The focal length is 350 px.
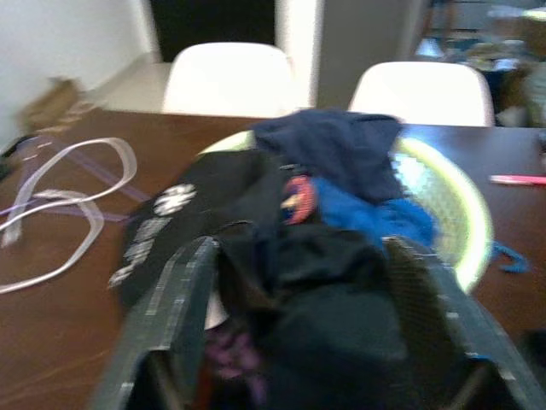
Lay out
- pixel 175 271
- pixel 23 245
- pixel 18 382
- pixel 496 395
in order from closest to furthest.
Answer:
1. pixel 496 395
2. pixel 175 271
3. pixel 18 382
4. pixel 23 245

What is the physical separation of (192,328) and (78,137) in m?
0.728

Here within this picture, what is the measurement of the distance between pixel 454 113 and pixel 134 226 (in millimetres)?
758

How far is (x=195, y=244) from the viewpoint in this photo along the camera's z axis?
3.90 inches

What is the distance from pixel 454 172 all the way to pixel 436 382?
0.364 meters

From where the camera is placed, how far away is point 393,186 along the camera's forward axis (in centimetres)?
38.4

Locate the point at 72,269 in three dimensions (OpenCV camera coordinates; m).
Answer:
(-0.241, 0.078, 0.412)

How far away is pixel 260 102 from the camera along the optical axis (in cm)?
83.8

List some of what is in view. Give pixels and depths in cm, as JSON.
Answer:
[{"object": "pale green laundry basket", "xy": [451, 213], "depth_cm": 37.7}, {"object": "white strap", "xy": [100, 218], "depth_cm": 48.5}]

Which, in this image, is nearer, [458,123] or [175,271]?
[175,271]

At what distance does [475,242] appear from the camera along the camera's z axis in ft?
1.092

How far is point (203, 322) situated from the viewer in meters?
0.088

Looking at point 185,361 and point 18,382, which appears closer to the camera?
point 185,361

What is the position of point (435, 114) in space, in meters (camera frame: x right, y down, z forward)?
(0.368, -0.204, 0.799)

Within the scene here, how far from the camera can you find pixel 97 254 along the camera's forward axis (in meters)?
0.428

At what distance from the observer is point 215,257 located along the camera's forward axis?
101mm

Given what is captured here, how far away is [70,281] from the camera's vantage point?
1.304 ft
